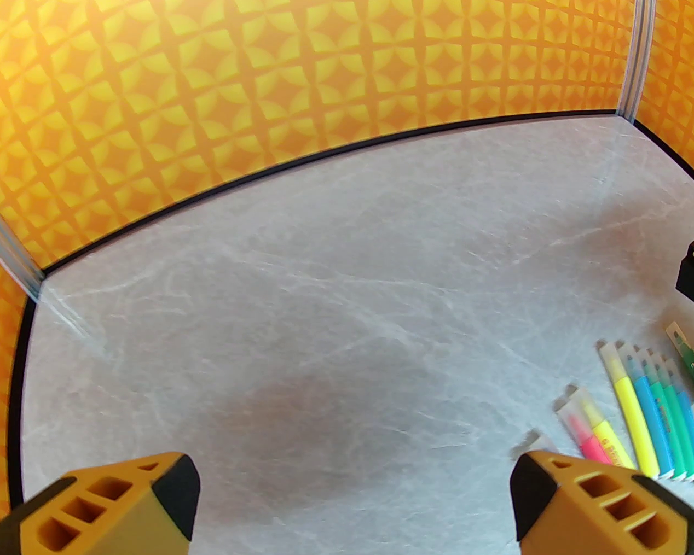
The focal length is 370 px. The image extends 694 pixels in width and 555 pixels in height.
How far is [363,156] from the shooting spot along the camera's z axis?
464mm

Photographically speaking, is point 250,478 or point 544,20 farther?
point 544,20

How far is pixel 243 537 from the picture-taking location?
0.203 m

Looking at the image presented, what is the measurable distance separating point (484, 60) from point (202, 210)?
45.5 centimetres

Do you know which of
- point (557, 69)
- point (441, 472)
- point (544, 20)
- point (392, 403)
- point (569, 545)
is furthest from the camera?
point (557, 69)

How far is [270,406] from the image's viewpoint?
0.269m

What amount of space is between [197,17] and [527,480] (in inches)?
18.28

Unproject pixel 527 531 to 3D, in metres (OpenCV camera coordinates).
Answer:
(0.048, 0.066, 0.069)

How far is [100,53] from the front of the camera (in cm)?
27.6

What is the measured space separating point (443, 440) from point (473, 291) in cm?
13.6

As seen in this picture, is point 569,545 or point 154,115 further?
point 154,115

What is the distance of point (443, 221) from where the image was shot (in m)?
0.372

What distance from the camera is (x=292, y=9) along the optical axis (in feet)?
1.085

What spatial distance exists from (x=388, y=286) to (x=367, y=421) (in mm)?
124

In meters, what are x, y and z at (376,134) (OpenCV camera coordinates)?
(0.043, -0.205, 0.499)

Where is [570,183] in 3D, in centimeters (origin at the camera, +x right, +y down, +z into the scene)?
(28.8, -12.4, 39.7)

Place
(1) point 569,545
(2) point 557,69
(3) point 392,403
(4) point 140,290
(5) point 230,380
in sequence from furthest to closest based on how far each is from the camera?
(2) point 557,69 > (4) point 140,290 > (5) point 230,380 > (3) point 392,403 > (1) point 569,545

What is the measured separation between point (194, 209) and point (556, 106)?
0.636 metres

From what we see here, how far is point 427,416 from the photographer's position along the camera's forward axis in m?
0.251

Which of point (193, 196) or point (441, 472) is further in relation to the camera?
point (193, 196)

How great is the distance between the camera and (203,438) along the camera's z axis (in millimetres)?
255

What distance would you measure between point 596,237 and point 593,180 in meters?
0.123

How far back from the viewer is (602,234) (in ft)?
1.114
